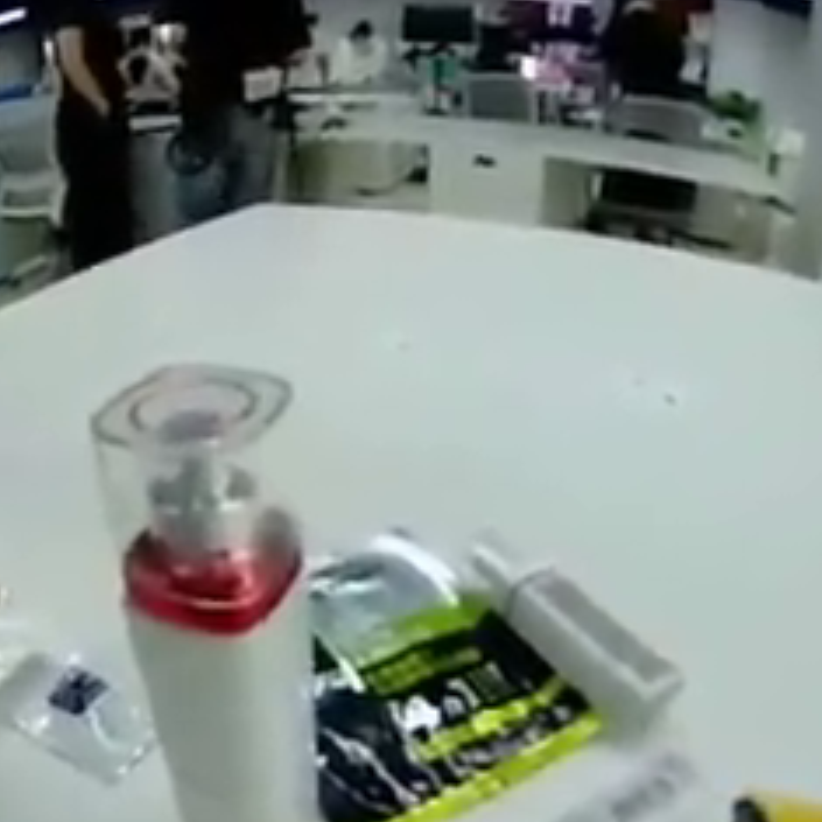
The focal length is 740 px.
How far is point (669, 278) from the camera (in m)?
0.82
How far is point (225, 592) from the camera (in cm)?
16.4
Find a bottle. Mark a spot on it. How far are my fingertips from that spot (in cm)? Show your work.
Where the fingertips would meet: at (368, 786), depth ≈ 12.8 cm
Bottle: at (211, 543), depth ≈ 16.3 cm
Ahead = object depth − fingertip depth = 16.3 − 12.8 = 3.5 cm
Right of the fingertips ≈ -3.3 cm
Down from the fingertips ≈ -4.2 cm
Straight-line distance = √(ahead² + right² + down²) = √(3.5² + (-3.3)² + (-4.2)²) = 6.4 cm
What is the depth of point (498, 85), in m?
3.65
